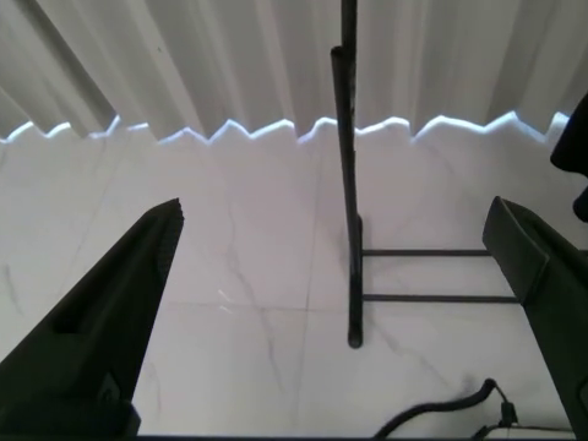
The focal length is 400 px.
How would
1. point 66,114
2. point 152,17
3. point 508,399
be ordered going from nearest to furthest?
point 508,399
point 152,17
point 66,114

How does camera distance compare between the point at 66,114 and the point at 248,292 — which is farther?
the point at 66,114

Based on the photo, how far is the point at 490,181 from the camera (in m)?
1.27

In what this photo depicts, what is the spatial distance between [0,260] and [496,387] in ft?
5.15

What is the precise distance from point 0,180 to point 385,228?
147.3cm

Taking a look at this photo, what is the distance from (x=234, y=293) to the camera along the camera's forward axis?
1.19 metres

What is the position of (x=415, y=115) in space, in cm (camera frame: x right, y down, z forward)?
(42.8, -36.7, 138.1)

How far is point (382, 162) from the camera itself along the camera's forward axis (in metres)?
1.37

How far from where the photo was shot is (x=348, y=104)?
578 millimetres

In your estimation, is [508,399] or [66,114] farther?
[66,114]

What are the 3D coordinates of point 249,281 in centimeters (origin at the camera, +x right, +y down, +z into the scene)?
(-13.2, 18.1, 120.9)

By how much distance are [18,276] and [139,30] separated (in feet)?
2.92

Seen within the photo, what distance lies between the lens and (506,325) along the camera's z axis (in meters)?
1.04

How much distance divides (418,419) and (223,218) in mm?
822

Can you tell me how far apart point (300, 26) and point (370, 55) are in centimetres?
24.2

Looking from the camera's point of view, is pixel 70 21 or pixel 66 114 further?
pixel 66 114

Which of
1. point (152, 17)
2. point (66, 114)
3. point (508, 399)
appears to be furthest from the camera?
point (66, 114)

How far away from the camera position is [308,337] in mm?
1095

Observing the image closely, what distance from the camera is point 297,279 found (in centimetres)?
119.0

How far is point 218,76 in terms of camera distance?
4.522 ft

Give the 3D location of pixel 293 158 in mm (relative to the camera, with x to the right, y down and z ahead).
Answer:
(2, -224, 1438)

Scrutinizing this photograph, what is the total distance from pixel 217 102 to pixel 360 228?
27.99 inches

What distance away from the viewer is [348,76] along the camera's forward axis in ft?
1.75
